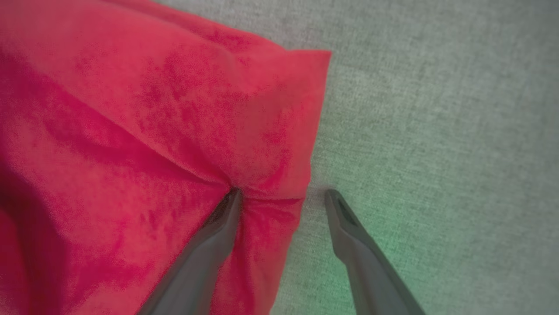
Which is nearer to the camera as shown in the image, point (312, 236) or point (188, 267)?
point (188, 267)

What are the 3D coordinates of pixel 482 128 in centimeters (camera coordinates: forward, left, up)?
(8.7, -8.4, 1.8)

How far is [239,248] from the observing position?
0.334ft

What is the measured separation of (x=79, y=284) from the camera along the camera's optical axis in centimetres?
10.9

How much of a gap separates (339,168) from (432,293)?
7.5cm

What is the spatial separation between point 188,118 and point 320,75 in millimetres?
58

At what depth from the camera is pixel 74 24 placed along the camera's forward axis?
0.09 meters

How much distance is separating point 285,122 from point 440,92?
65mm

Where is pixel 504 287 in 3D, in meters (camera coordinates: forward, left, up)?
(0.095, -0.105, -0.054)

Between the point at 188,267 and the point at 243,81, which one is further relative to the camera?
the point at 243,81

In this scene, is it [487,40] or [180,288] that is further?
[487,40]

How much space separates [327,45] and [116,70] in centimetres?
9.1

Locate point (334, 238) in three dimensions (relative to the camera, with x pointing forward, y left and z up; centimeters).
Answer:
(8.9, -2.2, -2.7)

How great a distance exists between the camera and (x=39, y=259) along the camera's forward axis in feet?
0.35

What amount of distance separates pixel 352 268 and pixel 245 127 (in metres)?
0.07

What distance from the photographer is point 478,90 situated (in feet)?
0.28

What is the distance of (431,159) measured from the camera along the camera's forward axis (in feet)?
0.30

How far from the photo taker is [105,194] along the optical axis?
106 mm

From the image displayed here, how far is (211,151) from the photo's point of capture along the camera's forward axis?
94mm

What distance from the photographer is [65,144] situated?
10.4 cm

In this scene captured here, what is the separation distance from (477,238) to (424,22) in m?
0.10
